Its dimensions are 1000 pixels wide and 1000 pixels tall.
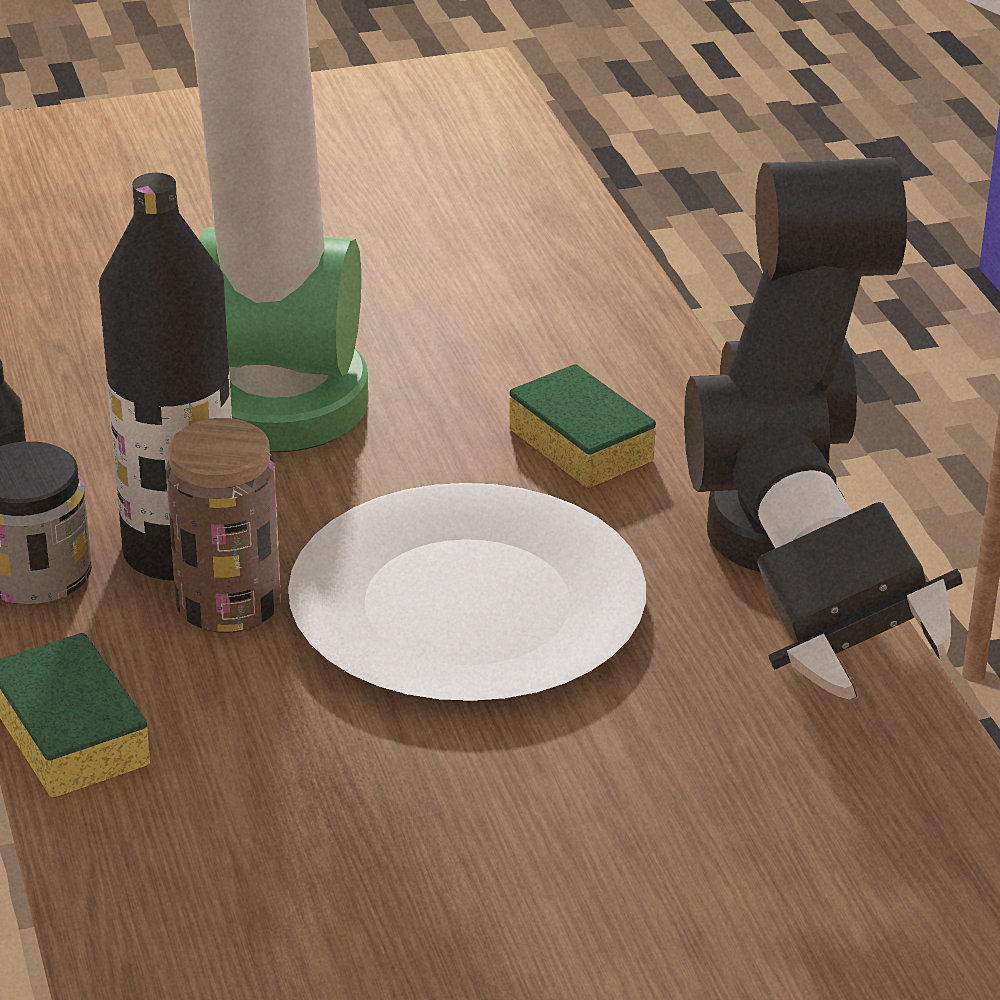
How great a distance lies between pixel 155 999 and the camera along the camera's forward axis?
1.656 m

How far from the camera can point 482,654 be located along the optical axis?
6.327 ft

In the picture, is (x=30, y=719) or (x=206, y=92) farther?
(x=206, y=92)

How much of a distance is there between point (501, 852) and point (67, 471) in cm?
44.2

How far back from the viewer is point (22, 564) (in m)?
1.948

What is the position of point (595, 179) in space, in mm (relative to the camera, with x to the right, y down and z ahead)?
(89, -299, 2512)

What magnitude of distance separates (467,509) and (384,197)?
1.689 ft

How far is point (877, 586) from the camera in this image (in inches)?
67.19

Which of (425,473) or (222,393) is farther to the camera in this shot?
(425,473)

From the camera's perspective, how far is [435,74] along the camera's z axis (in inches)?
105.71

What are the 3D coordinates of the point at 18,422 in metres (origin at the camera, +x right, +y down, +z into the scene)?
(-0.364, -0.059, 2.038)

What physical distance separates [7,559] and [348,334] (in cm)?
35.2

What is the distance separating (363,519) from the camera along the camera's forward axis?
6.702 feet

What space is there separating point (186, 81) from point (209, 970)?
3.114 meters

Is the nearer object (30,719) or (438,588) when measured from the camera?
(30,719)

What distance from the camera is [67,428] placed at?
2166 millimetres

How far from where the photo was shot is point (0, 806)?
310.2 centimetres
